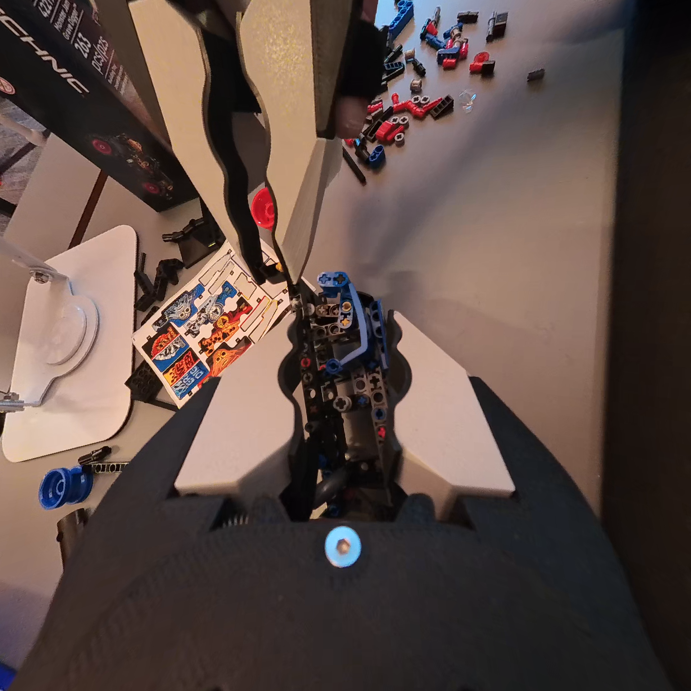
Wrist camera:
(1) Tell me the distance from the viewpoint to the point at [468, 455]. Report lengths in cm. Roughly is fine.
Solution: Roughly 7 centimeters.
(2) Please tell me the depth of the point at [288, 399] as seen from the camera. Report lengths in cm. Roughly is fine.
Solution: Approximately 8 centimeters.
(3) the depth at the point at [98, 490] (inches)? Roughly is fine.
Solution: 10 inches.
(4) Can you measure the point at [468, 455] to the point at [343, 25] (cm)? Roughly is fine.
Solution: I get 13 centimeters.
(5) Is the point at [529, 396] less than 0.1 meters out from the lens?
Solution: Nope
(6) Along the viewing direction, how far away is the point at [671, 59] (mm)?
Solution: Depth: 167 millimeters.
